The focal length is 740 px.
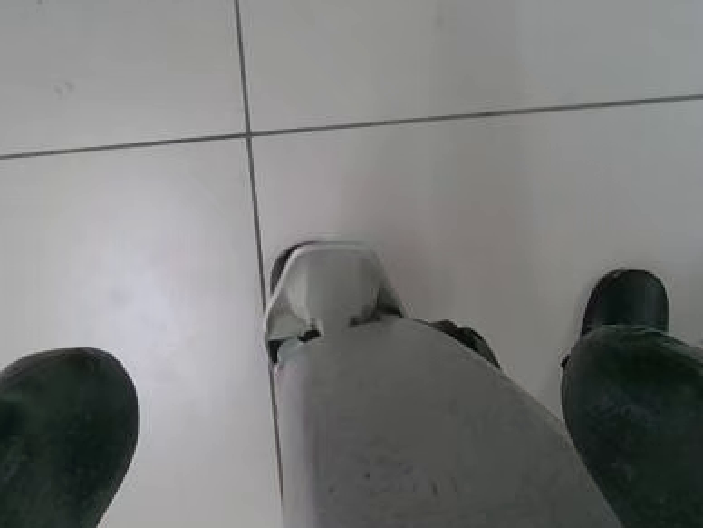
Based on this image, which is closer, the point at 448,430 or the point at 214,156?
the point at 448,430

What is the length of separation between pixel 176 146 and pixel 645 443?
1.726 feet

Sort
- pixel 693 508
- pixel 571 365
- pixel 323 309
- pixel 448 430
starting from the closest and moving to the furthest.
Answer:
pixel 693 508 → pixel 571 365 → pixel 448 430 → pixel 323 309

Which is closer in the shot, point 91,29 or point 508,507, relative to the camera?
point 508,507

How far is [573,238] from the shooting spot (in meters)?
0.615

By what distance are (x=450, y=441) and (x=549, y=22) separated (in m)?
0.521

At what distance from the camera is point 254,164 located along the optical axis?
0.581 meters

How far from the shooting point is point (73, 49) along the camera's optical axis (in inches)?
21.98

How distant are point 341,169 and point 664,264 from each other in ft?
0.901

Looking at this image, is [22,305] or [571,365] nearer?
[571,365]

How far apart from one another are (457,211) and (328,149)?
0.114 m

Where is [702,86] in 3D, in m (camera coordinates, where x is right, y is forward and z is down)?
(0.277, 0.619, -0.140)

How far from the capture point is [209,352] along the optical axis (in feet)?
1.907

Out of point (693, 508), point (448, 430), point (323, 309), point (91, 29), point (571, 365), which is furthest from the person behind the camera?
point (91, 29)

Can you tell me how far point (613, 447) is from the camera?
9.4 cm

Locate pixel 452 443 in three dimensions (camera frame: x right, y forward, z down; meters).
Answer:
(0.020, 0.149, 0.036)

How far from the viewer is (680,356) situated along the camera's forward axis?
8.7cm

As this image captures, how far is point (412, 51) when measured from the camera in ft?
1.936

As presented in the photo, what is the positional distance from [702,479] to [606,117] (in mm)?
579

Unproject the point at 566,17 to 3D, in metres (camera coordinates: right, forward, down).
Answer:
(0.166, 0.602, -0.191)

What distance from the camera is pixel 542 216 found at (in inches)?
24.05

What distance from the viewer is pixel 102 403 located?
0.297ft

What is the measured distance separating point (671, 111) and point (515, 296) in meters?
0.191
